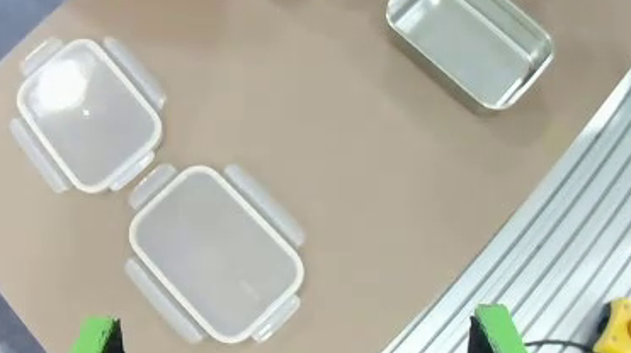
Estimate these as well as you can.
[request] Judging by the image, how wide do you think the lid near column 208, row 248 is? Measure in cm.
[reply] Around 13.3 cm across.
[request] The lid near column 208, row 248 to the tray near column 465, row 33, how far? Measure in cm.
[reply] Straight line: 40.4 cm.
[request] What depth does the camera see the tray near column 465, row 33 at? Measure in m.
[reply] Somewhere near 0.735 m.
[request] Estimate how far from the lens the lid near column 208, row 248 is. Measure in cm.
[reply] Roughly 68.2 cm.
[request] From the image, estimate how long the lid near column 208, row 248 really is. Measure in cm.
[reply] I'd put the lid near column 208, row 248 at 18.7 cm.
